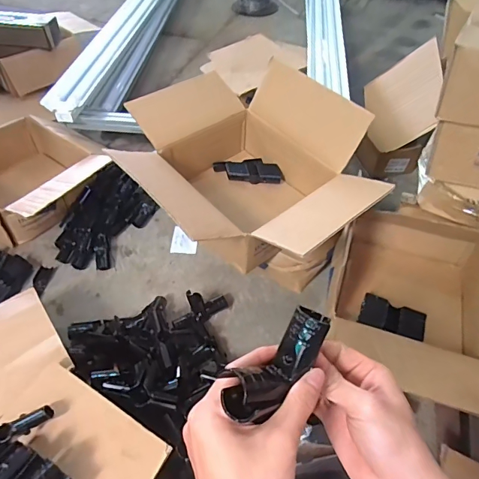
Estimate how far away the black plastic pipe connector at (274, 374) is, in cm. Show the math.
Edge pixels: (225, 413), (330, 322)
Physical span ≈ 10.5 cm
Apparent span = √((330 − 225)² + (413 − 322)²) = 139 px
Focal length ≈ 420 px
Distance = focal length × physical span / apparent span = 420 × 10.5 / 139 = 31.7 cm
